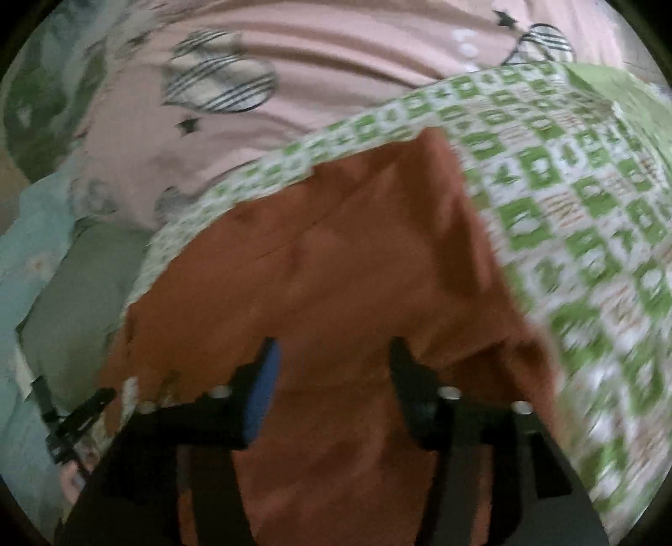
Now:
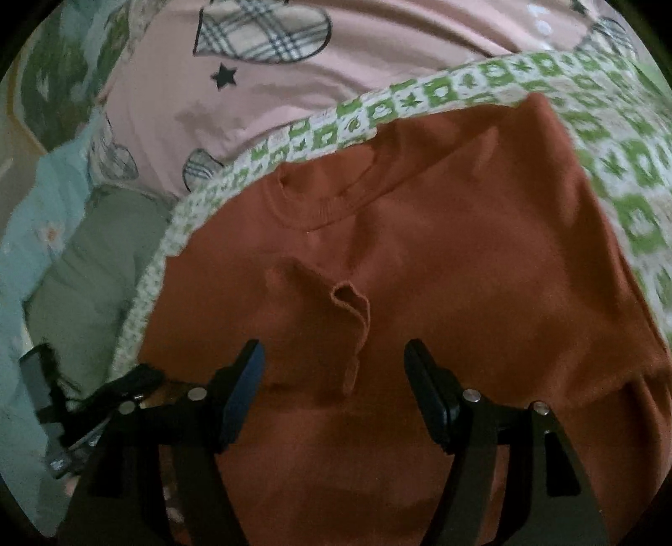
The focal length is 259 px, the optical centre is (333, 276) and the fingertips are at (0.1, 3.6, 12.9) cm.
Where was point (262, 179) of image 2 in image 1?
[224, 215]
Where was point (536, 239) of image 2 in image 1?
[424, 254]
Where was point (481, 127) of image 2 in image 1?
[385, 163]
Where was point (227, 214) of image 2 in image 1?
[196, 246]
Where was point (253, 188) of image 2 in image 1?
[217, 223]
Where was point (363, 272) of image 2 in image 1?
[300, 290]
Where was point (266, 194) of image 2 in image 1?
[227, 228]
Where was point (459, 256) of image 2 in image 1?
[371, 272]
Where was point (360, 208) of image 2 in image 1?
[296, 237]
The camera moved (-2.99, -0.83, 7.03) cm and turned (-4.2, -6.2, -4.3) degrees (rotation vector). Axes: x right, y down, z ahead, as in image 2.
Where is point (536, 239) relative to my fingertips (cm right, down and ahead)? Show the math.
In image 1: (424, 254)
Lens distortion: too large to triangulate
Estimated depth ≈ 11.3 cm
Right of the camera ≈ 11.6 cm
Down from the camera ≈ -2.2 cm
Offset = (right, down, depth) - fingertips = (11.6, -2.2, 11.3) - (0.1, 3.6, 12.9) = (11.5, -5.8, -1.6) cm
Between the fingers? no
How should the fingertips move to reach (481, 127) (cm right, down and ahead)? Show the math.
In image 1: (385, 163)
Lens distortion: too large to triangulate
Estimated depth ≈ 15.5 cm
Right of the camera ≈ 11.8 cm
Down from the camera ≈ -11.8 cm
Offset = (right, down, depth) - fingertips = (11.8, -11.8, 15.5) - (0.1, 3.6, 12.9) = (11.7, -15.4, 2.6) cm
Between the fingers? no
